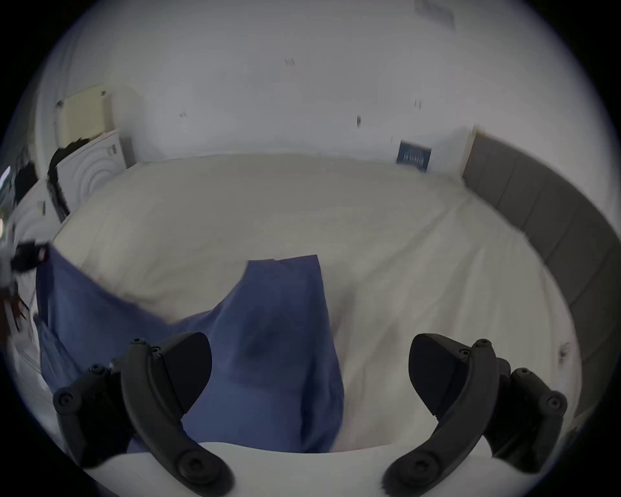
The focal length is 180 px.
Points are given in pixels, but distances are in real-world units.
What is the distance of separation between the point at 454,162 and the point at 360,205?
0.832 meters

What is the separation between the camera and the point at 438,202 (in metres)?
0.426

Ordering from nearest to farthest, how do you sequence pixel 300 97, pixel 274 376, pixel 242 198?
1. pixel 274 376
2. pixel 242 198
3. pixel 300 97

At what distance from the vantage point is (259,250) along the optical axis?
0.265m

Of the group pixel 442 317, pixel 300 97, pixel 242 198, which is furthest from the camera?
pixel 300 97

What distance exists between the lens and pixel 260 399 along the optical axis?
126 millimetres

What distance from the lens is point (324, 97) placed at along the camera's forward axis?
0.645 meters

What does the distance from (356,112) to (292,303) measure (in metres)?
0.860

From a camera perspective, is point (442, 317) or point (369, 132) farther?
point (369, 132)

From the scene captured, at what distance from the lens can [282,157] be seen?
614mm

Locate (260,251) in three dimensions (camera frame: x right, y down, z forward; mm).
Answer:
(-73, 4, 263)

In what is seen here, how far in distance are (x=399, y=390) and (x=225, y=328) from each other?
7.61 inches

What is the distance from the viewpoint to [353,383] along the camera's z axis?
0.144 meters

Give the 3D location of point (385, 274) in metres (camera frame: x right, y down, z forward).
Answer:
(0.103, 0.035, 0.240)

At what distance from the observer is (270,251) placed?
0.264 meters

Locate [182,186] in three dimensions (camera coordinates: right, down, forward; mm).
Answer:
(-368, -179, 427)

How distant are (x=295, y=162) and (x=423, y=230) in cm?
44.7

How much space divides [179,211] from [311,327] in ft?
1.203

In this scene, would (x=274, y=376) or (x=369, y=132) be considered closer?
(x=274, y=376)

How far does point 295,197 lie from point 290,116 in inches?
24.36

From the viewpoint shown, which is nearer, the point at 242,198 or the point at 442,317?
the point at 442,317

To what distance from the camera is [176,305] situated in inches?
7.41

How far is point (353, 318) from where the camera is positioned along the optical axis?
0.195m
